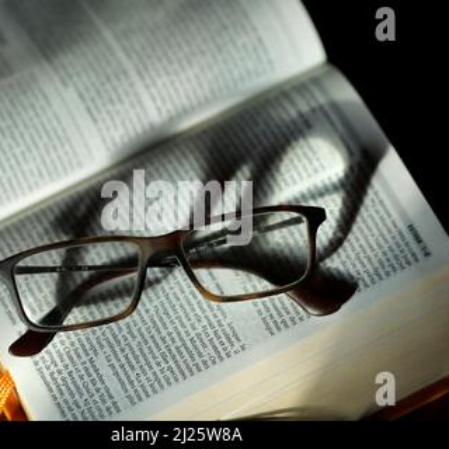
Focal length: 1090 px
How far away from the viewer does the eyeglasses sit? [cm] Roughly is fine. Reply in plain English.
The estimated depth of the eyeglasses from the camera is 47 cm.
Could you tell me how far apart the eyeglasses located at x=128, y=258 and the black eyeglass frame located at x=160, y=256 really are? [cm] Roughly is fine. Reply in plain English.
A string stretched from the eyeglasses located at x=128, y=258 to the black eyeglass frame located at x=160, y=256 would measure 2 cm.
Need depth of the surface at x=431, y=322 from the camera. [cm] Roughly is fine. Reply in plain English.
The scene depth at the surface at x=431, y=322 is 46 cm.
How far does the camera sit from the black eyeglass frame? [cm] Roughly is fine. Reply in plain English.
The black eyeglass frame sits 46 cm from the camera.
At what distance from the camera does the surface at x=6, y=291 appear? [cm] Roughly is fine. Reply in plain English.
The scene depth at the surface at x=6, y=291 is 46 cm.
